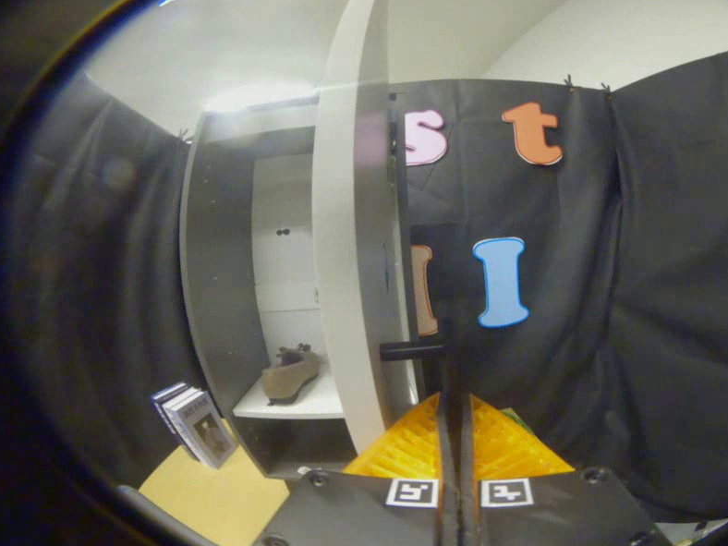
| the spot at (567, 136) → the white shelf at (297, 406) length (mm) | 1119 |
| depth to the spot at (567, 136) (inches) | 28.3 |
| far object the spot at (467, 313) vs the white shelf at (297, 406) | spot at (467, 313) |
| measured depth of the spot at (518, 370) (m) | 0.823 |
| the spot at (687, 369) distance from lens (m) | 0.417 |
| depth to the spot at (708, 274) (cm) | 37.7 |
